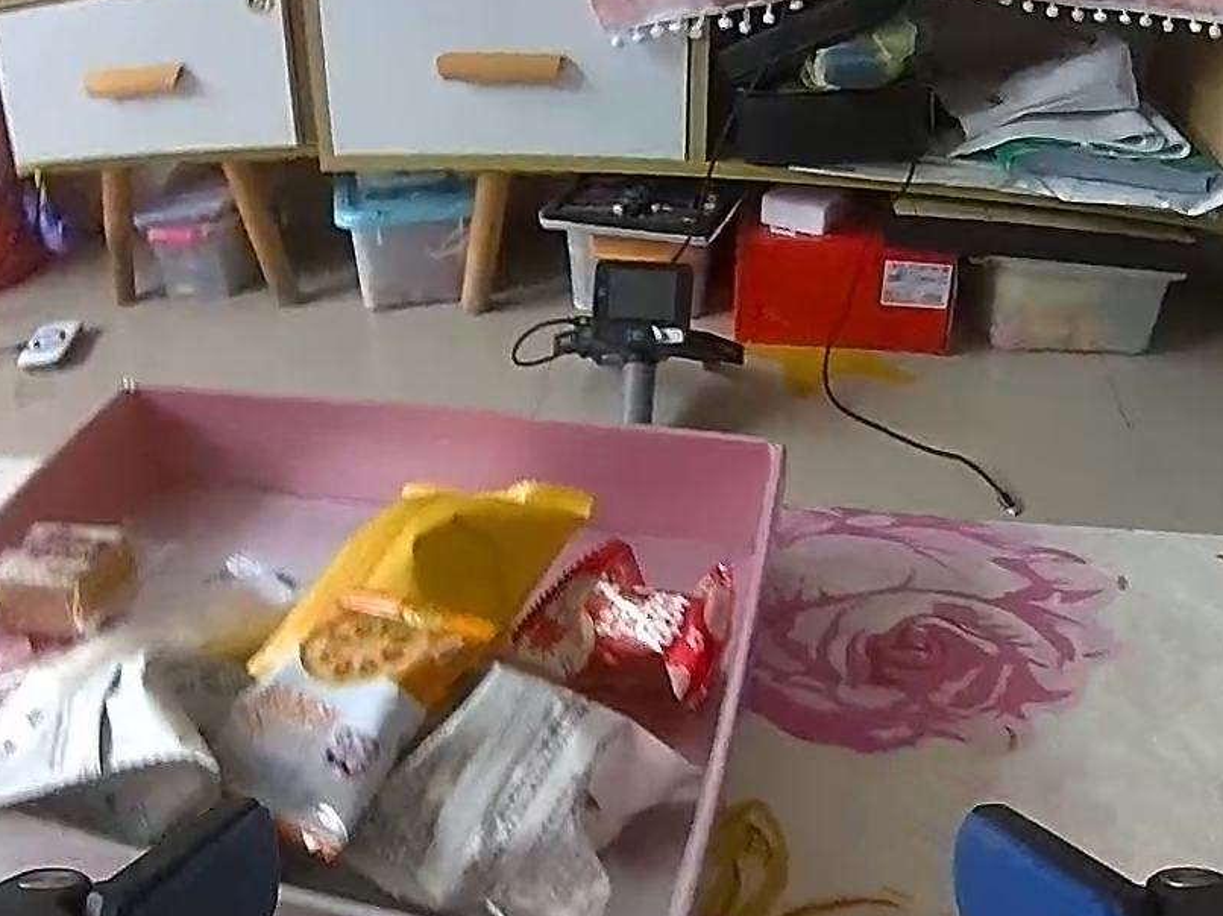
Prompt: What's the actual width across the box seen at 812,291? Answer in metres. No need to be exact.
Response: Around 0.12 metres.

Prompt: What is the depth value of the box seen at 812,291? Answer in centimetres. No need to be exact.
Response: Around 111 centimetres.

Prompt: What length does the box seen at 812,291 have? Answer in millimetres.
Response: Around 230 millimetres.

